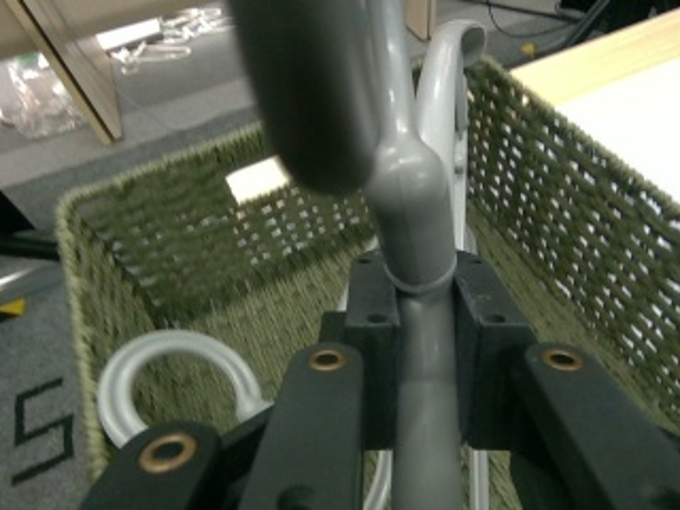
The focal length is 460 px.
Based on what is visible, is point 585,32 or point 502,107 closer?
point 502,107

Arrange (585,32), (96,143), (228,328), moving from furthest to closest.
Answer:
(96,143)
(585,32)
(228,328)

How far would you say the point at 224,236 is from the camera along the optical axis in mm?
299

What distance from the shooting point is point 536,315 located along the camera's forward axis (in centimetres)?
29.0

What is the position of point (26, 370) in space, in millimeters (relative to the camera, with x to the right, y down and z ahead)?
(-674, 251, 1051)

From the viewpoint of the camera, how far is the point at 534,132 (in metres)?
0.256

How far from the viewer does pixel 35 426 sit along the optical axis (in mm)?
971

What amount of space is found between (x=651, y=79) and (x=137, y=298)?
0.487m

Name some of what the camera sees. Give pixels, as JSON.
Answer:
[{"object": "grey hanger", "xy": [411, 200]}]

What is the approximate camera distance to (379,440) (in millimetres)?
78

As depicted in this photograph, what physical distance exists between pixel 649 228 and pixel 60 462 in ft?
3.477

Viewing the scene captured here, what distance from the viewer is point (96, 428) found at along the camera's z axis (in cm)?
16.9

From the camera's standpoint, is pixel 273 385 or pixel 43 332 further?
pixel 43 332

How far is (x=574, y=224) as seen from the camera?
0.836 ft

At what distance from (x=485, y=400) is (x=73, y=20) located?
158.0cm

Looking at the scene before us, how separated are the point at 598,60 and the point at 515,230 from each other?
28.7 centimetres

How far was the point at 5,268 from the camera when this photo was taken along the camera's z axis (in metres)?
1.168

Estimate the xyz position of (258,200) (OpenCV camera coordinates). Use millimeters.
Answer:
(-50, -34, 294)
